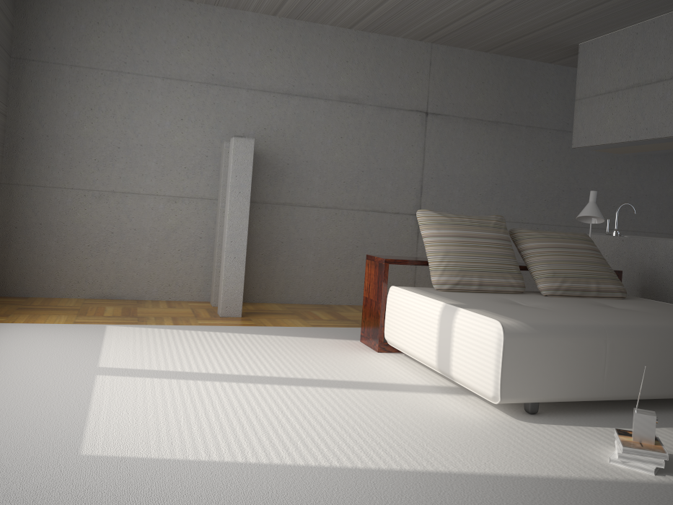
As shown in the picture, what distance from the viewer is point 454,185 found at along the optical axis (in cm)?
765

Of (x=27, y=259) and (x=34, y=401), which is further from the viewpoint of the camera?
(x=27, y=259)

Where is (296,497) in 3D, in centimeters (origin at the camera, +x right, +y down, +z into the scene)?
(-14, 88, 236)

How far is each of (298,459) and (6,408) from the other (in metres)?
1.45

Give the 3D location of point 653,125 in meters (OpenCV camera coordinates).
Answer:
(3.02, -1.21, 5.95)

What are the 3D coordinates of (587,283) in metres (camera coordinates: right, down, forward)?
(1.95, 0.24, 4.94)

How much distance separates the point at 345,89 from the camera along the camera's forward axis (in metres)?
7.14

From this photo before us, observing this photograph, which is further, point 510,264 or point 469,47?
point 469,47

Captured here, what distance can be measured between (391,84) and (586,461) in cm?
528

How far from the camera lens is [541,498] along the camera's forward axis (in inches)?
98.0

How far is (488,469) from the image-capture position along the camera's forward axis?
9.02 ft

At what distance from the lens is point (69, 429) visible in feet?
9.45

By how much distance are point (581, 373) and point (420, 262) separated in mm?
1680

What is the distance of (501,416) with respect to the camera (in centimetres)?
350

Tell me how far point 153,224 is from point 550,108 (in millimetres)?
5067

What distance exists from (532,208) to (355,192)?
239cm

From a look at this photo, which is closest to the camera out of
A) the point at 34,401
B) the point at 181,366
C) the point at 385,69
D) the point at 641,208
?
the point at 34,401

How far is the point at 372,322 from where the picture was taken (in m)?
5.04

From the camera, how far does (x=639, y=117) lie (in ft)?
20.1

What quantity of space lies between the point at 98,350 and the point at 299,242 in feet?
10.2

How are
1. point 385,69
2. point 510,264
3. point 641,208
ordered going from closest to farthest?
point 510,264 → point 385,69 → point 641,208

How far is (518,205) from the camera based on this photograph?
795 cm

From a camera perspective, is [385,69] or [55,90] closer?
[55,90]
